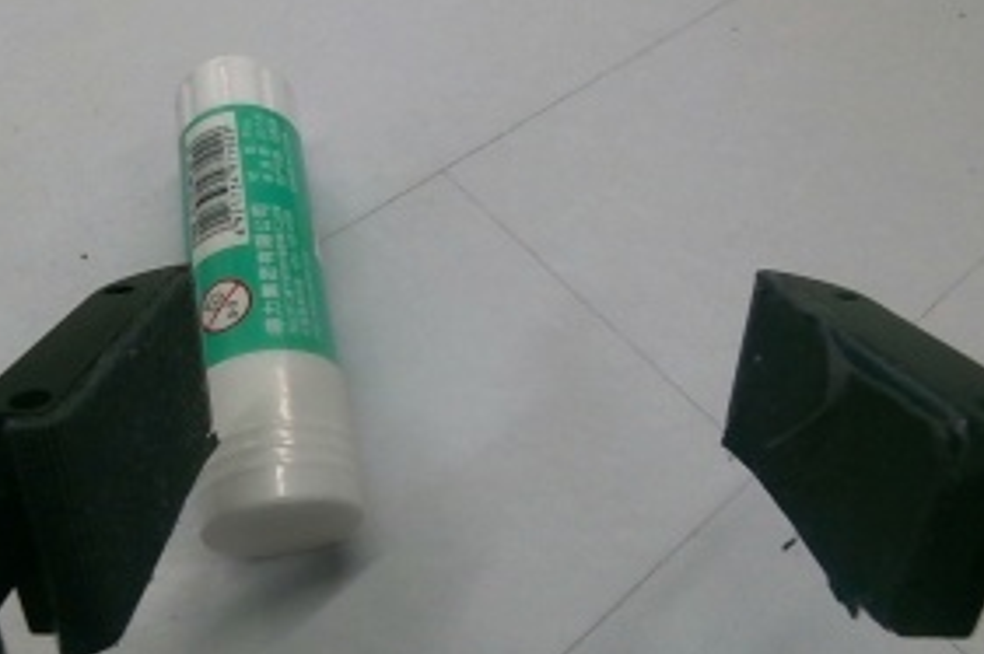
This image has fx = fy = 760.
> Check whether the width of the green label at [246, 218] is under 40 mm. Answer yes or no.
yes
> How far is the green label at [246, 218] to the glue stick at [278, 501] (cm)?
Looks like 5.2 cm.
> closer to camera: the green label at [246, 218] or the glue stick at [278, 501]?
The glue stick is nearer the lens.
